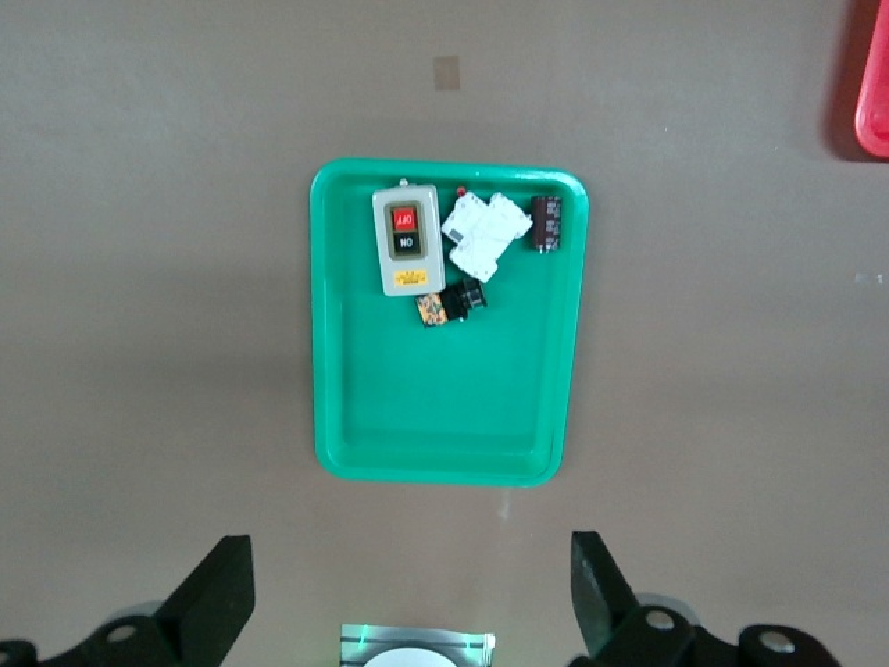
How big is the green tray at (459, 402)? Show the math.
Physical size ≈ 33.0 cm
Edge pixels: (437, 481), (451, 163)
Size in the image = √((451 - 437)² + (481 - 163)²) = 318 px
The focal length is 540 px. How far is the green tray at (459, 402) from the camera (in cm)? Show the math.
Depth = focal length × physical size / size in the image = 540 × 33.0 / 318 = 56.0 cm
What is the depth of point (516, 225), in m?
0.504
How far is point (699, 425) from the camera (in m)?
0.597
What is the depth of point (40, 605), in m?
0.667
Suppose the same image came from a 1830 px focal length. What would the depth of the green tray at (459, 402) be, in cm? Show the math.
Depth = focal length × physical size / size in the image = 1830 × 33.0 / 318 = 189.9 cm
